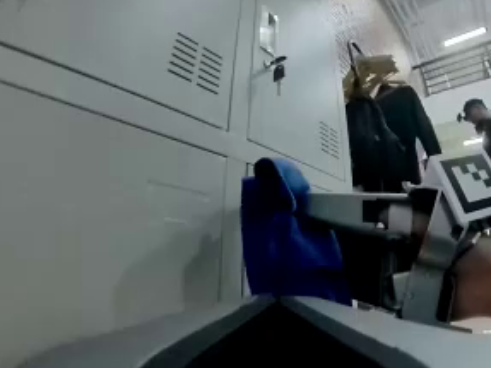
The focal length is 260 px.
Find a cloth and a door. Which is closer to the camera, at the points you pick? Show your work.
Cloth: at (279, 237), depth ≈ 21.6 cm
Door: at (67, 199), depth ≈ 16.1 cm
Comparison: 16.1 < 21.6
Answer: door
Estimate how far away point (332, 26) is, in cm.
66.1
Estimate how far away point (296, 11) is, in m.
0.511
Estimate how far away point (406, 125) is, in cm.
134.2
